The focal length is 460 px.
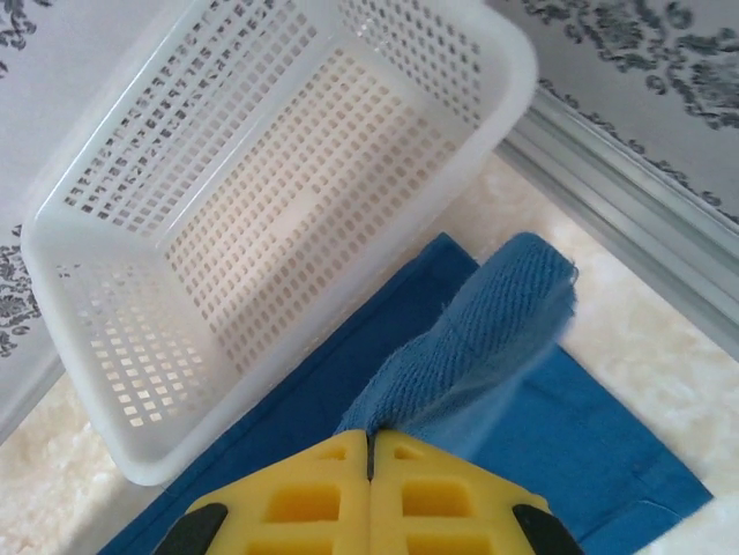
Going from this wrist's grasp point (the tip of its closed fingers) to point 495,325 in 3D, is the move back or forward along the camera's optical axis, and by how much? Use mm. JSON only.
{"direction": "forward", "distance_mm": 28}

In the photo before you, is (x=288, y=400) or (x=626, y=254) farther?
(x=288, y=400)

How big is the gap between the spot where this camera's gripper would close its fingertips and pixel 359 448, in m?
0.014

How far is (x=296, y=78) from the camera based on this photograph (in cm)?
40.6

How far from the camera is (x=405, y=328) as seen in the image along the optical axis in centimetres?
33.3

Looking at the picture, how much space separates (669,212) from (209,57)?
0.359 m

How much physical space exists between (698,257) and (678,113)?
0.085m

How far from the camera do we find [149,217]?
0.426m

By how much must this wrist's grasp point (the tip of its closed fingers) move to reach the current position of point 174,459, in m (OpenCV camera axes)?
(-0.118, 0.072, 0.179)

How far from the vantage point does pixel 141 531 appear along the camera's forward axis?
1.333 feet

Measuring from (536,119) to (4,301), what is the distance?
0.493 m

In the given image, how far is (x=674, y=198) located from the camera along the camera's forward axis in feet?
0.983

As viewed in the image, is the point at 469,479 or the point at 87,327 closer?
the point at 469,479

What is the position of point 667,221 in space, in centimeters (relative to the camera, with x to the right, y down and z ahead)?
(18.8, -3.8, 28.3)

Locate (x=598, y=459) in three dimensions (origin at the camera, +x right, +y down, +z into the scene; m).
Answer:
(0.138, 0.106, 0.271)

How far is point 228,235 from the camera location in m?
0.414

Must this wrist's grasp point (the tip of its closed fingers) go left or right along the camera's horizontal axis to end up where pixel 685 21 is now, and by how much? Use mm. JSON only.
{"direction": "right", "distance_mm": 141}

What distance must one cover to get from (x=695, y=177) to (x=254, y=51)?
0.345 metres

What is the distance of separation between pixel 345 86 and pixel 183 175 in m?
0.169

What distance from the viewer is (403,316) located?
0.335m

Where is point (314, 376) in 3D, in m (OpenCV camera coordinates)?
(-0.043, 0.074, 0.358)

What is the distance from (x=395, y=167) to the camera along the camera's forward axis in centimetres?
35.6

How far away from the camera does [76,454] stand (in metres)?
0.457

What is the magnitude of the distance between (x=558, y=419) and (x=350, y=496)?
254 millimetres

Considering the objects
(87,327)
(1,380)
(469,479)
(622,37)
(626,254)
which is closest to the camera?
(469,479)

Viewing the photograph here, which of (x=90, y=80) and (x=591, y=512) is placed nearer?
(x=591, y=512)

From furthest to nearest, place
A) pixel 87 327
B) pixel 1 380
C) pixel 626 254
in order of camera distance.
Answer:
pixel 1 380 → pixel 87 327 → pixel 626 254
